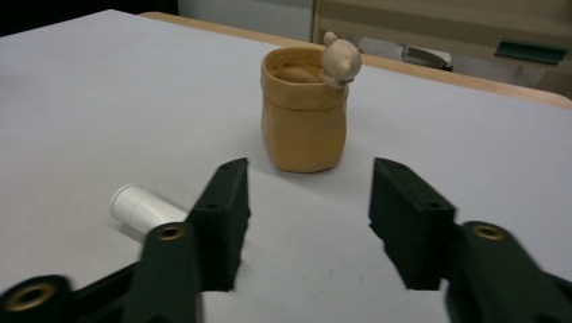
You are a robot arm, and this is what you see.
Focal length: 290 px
Prompt: If the camera pans steadily, which direction, right or left, makes the white tube drop out of view soonest?
Response: right

Prompt: To hold on to the white tube with a single half-width crop, which side should I cut away, left or right?
Response: right

